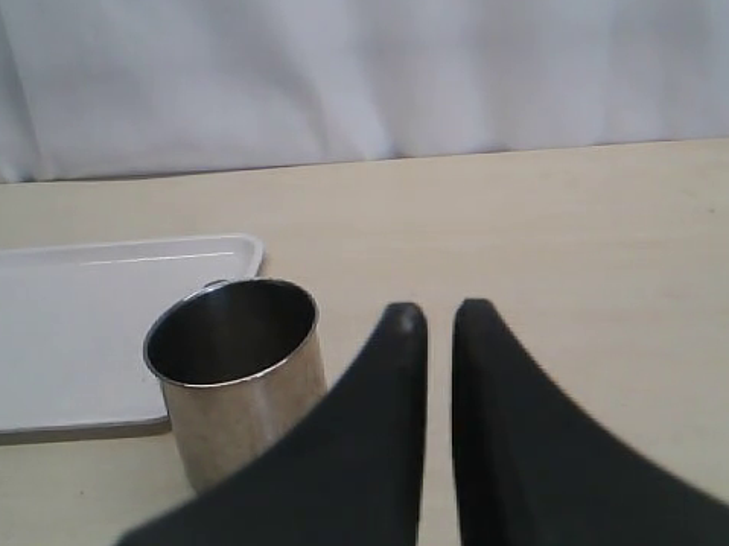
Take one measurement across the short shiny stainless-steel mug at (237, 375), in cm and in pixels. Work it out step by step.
True span ≈ 7.2 cm
Endpoints: (166, 401), (318, 346)
Apparent span = √((318 - 166)² + (401 - 346)²) = 162 px
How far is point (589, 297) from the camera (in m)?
0.493
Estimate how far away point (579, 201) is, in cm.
61.3
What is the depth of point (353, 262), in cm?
55.9
